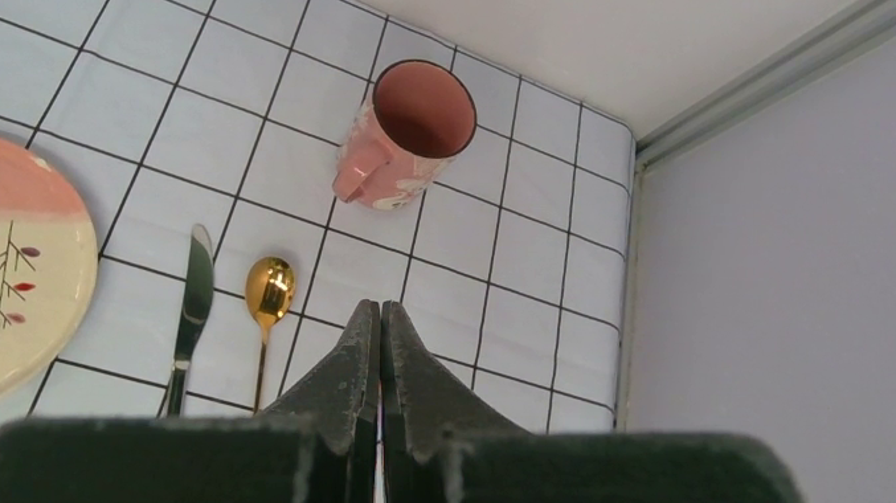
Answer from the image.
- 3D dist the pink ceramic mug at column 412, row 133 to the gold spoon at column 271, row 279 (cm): 18
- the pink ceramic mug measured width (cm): 8
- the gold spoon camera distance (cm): 45
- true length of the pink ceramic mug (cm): 13
